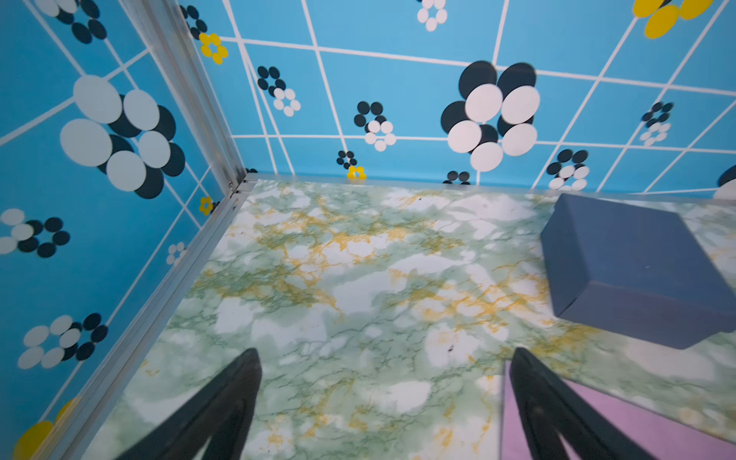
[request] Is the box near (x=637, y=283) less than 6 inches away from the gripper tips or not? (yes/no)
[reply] No.
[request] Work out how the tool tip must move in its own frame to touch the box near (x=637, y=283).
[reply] Right: 9.6 inches, down: 3.2 inches and forward: 5.0 inches.
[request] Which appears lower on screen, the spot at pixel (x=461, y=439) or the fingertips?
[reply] The spot at pixel (x=461, y=439).
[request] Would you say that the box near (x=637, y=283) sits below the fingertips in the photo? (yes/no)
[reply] No.
